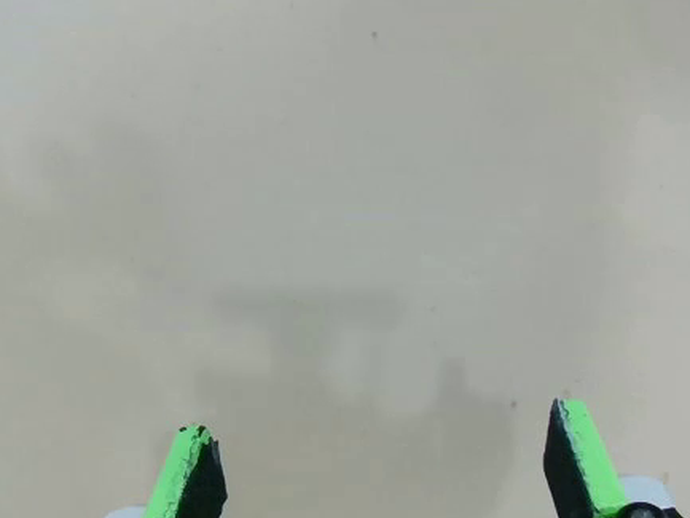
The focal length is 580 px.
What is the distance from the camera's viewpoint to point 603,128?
0.929 ft

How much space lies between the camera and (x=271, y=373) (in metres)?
0.24

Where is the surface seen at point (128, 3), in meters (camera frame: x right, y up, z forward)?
(-0.111, 0.134, 0.264)

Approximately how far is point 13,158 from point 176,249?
98 mm

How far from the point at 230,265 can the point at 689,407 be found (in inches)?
9.90

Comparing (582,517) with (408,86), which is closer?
(582,517)

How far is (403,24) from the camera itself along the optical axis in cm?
27.8

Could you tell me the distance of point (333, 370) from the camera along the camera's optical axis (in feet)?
0.81

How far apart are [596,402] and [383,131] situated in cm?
16.9

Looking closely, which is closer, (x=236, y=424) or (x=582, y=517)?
(x=582, y=517)

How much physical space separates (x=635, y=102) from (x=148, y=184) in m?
0.26

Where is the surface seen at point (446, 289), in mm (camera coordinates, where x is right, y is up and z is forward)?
(47, -14, 260)

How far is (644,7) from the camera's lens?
0.30 meters

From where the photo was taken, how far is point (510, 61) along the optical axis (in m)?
0.28

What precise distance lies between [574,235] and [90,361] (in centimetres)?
23.8

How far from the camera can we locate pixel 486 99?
0.28m

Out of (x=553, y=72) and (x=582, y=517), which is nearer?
(x=582, y=517)

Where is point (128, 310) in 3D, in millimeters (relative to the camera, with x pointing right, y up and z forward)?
(-96, -22, 242)

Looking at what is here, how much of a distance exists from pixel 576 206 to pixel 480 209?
0.05 metres

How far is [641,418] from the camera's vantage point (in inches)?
10.33

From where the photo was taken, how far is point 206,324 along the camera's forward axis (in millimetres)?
245
